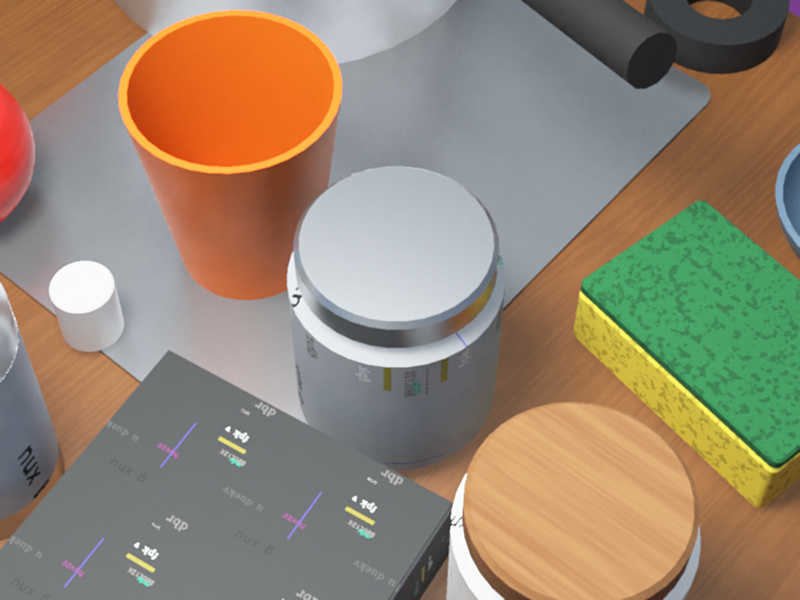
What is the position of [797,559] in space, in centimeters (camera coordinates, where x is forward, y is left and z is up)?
(56.5, -14.7, -9.6)

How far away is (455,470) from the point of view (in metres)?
0.59

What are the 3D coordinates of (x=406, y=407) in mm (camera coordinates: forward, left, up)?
(540, -2, -38)

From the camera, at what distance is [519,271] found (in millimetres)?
639

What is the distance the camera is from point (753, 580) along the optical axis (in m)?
0.56

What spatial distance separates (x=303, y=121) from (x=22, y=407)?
6.66 inches

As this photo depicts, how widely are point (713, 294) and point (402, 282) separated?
0.14 meters

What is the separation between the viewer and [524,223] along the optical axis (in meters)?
0.65

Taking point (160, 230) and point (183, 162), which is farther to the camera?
point (160, 230)

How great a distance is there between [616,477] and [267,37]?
0.765 ft

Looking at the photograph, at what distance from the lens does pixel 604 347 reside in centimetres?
60.4

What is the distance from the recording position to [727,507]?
1.893ft

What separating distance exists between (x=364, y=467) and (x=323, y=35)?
234 mm

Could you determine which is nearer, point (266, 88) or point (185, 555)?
point (185, 555)

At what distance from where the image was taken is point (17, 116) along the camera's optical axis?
2.047 ft

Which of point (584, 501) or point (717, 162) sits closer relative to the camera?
point (584, 501)

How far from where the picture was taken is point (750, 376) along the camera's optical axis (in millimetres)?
567

